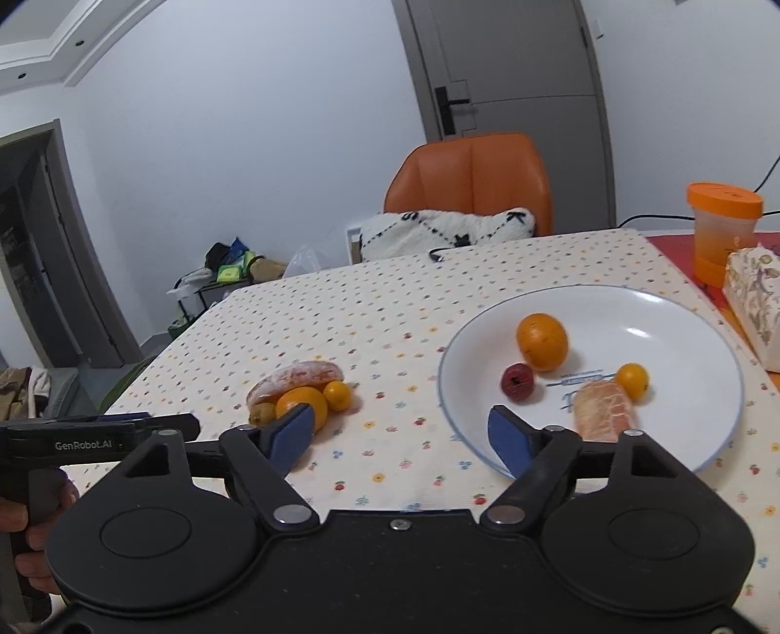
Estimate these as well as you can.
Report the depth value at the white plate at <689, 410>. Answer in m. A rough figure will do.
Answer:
About 0.17 m.
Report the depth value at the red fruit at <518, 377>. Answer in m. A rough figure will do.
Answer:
About 0.23 m.
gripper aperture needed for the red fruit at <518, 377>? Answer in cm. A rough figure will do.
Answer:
About 2 cm.
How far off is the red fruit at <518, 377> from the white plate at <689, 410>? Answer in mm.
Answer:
About 122 mm.
